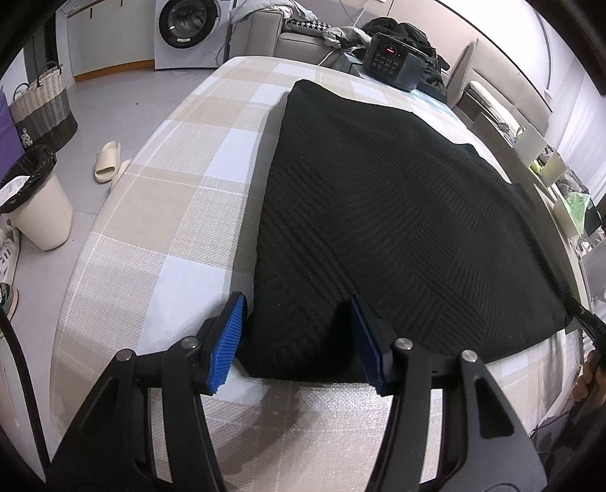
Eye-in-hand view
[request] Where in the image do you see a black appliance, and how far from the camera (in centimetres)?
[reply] (398, 61), 75.6 centimeters
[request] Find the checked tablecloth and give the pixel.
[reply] (159, 235)
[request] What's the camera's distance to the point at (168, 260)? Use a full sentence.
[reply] The camera is separated from the point at (168, 260) by 14.6 centimeters.
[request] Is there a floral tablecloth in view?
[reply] No.
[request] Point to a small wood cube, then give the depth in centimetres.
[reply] No small wood cube in view, so I can't say.
